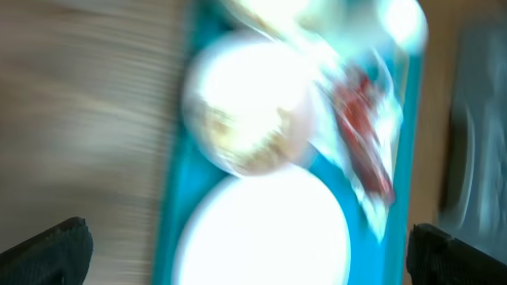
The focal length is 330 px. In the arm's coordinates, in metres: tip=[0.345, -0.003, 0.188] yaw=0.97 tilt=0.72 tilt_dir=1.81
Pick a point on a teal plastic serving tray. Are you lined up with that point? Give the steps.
Teal plastic serving tray: at (193, 177)
Going straight down, the gripper lands at: (125, 171)
Offset right in the image ≈ 0.055 m
Offset up in the image ≈ -0.007 m
Image right, in the arm's axes = (cos(yaw), sin(yaw)) = (cos(0.97), sin(0.97)) = (0.565, 0.825)
Image up, in the arm's axes = (-sin(yaw), cos(yaw)) = (-0.825, 0.565)
Move = offset right * image right + offset up * image up = 0.055 * (0.565, 0.825) + (-0.007) * (-0.825, 0.565) = (0.037, 0.041) m
Goal = tip + move = (0.345, -0.003) + (0.037, 0.041) = (0.382, 0.038) m
Distance to move = sqrt(0.037^2 + 0.041^2) = 0.055 m
Lined up (within 0.02 m)? 0.055 >= 0.02, so no
